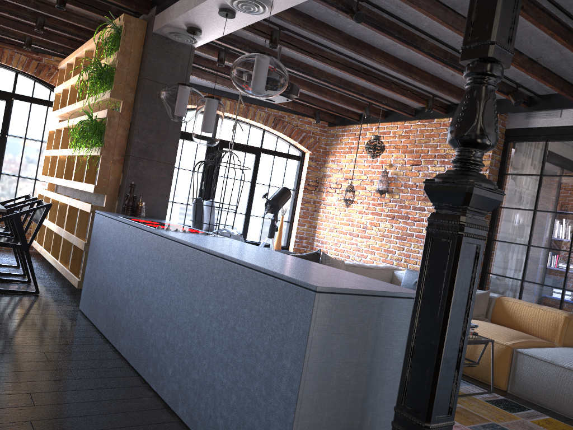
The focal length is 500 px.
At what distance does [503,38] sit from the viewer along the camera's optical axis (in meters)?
1.66

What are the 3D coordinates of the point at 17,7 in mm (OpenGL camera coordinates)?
(-2776, 2174, -5123)

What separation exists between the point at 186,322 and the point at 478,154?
1.58 meters

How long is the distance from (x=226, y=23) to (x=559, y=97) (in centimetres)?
339

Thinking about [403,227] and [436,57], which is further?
[403,227]

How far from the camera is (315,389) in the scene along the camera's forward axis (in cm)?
175

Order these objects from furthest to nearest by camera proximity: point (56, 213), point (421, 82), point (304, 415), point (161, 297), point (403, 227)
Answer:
point (403, 227) → point (56, 213) → point (421, 82) → point (161, 297) → point (304, 415)

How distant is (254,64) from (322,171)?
16.7 feet

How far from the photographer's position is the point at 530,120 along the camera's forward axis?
5369 mm

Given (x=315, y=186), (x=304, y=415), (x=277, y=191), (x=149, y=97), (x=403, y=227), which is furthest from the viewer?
(x=315, y=186)

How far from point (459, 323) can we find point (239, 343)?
2.91 feet

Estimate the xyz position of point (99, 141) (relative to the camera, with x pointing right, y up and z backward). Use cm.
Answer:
(-164, 67, -436)

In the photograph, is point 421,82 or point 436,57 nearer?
point 436,57

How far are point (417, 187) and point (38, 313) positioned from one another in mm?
4479

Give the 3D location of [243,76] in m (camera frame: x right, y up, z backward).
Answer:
(-0.25, 0.82, -2.90)

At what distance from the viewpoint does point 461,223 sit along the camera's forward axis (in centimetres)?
160

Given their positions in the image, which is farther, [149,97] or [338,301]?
[149,97]

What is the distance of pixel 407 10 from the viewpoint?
12.2 ft

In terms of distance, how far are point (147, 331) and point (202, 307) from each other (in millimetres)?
690

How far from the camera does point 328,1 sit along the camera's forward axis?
3.56 m

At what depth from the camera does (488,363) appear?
13.0ft

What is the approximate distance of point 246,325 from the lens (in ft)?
6.66

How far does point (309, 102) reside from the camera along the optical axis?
6.73 m
